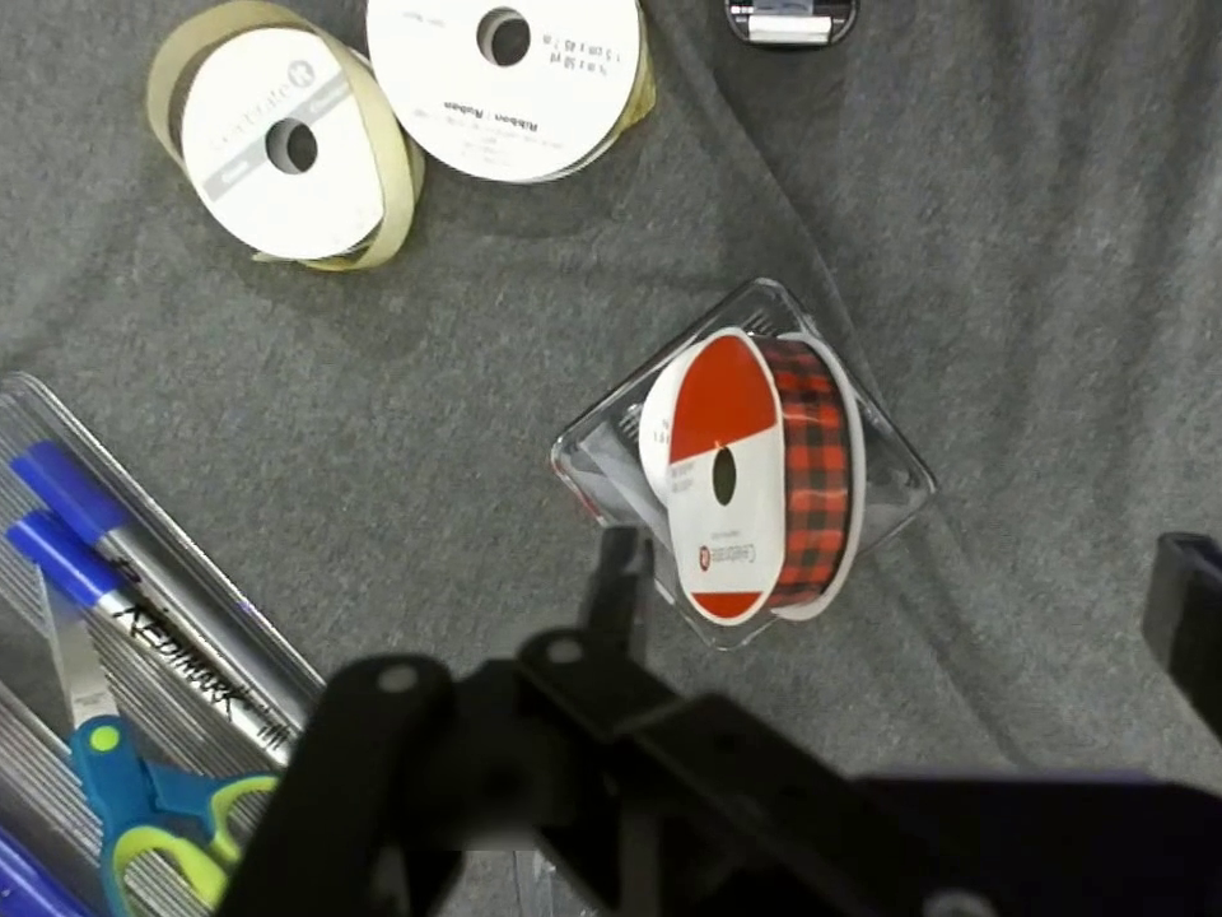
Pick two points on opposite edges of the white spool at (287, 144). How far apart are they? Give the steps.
Actual size ≈ 7.1 cm
Opposite edges: (190, 175), (361, 121)
Size in pixels = √((361 − 190)² + (175 − 121)²) = 179 px
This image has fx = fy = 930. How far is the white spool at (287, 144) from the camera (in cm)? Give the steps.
Depth = focal length × actual size ÷ size in pixels = 930 × 7.1 ÷ 179 = 36.9 cm
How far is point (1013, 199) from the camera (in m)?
0.369
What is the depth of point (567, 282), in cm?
38.0
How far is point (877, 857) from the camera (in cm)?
7.3
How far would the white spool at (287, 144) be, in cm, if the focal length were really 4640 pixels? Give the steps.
Depth = focal length × actual size ÷ size in pixels = 4640 × 7.1 ÷ 179 = 184.0 cm
